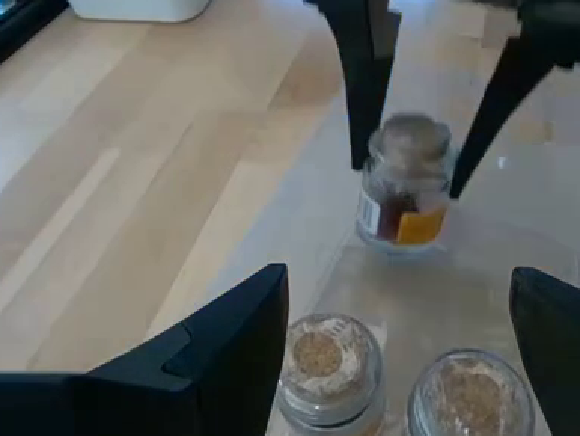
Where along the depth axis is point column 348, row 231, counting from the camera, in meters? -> 0.272
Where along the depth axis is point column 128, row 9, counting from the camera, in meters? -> 0.435
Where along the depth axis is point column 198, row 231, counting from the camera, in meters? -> 0.286
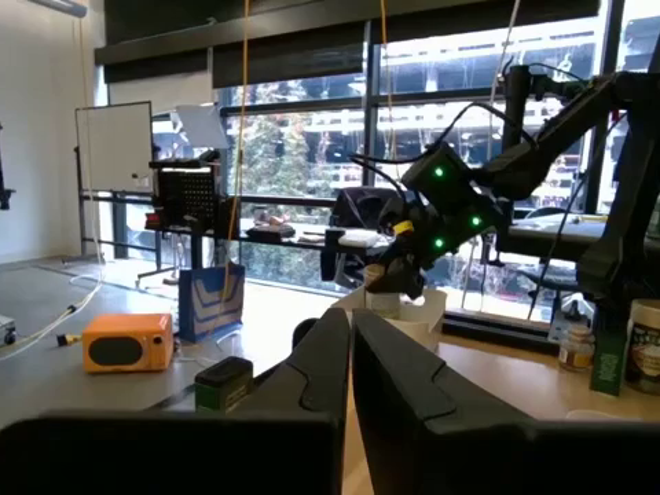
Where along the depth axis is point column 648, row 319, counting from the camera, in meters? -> 0.589
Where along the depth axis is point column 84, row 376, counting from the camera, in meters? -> 2.371
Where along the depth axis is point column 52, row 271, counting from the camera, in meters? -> 4.467
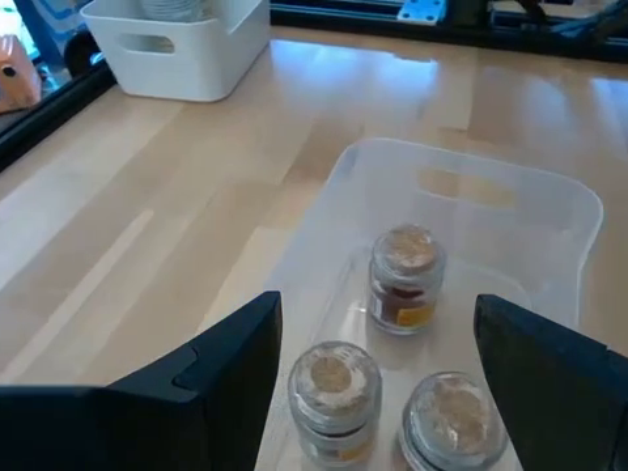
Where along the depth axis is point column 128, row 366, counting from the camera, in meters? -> 0.246
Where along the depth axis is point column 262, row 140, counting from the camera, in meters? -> 0.394
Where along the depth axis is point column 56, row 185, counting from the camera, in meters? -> 0.361
